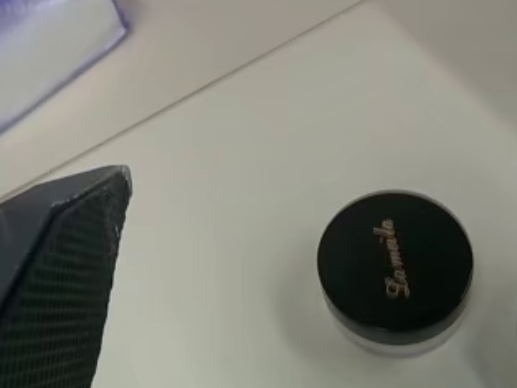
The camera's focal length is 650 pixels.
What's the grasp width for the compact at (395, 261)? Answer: Maybe 4.9cm.
